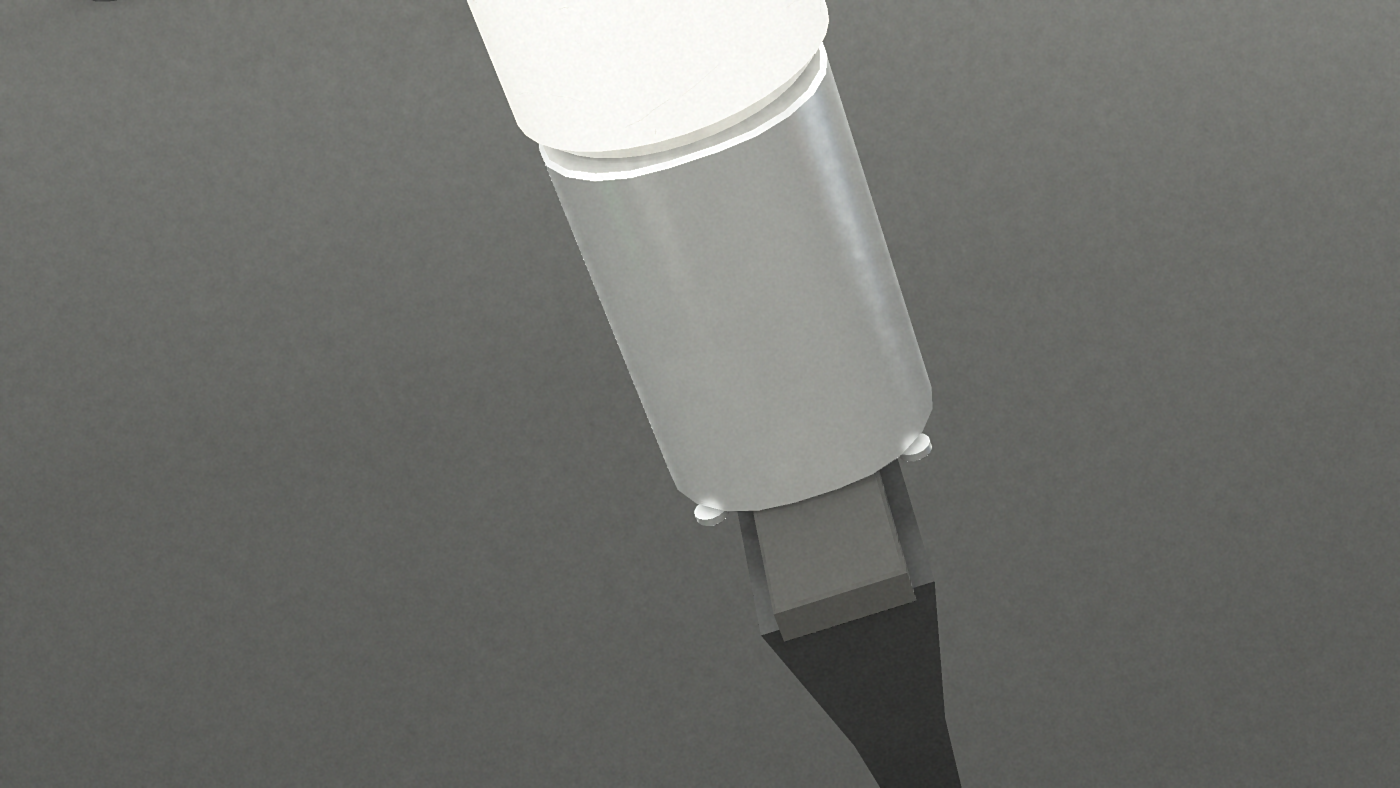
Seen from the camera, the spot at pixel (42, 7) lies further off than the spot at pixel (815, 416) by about 169.1 cm.
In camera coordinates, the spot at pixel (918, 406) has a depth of 32.4 cm.
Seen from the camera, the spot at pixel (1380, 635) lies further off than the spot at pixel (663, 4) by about 61.8 cm.
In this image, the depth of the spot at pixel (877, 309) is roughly 31.2 cm.
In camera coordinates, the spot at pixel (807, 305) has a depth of 30.4 cm.
